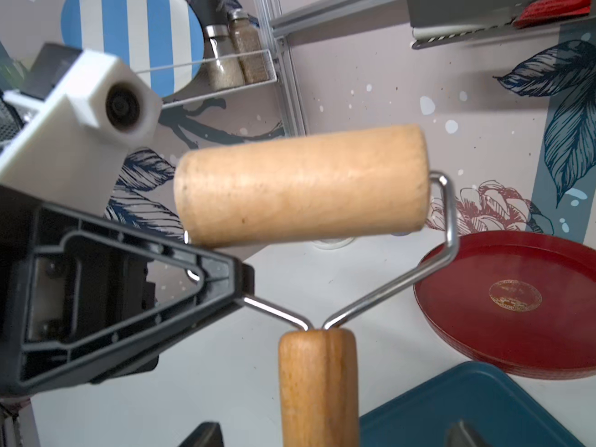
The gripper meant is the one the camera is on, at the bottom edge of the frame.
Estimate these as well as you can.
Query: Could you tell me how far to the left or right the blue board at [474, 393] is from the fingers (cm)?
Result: About 16 cm right, I think.
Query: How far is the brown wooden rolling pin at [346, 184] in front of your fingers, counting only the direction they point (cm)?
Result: Around 4 cm to go.
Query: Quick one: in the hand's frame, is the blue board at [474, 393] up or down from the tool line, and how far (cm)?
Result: Go 20 cm down.
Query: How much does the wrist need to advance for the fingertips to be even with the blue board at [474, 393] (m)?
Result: 0.19 m forward.
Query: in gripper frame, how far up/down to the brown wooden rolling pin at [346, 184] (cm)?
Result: It's 6 cm up in the gripper's frame.
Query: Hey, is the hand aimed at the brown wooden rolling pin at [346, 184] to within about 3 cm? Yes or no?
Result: no
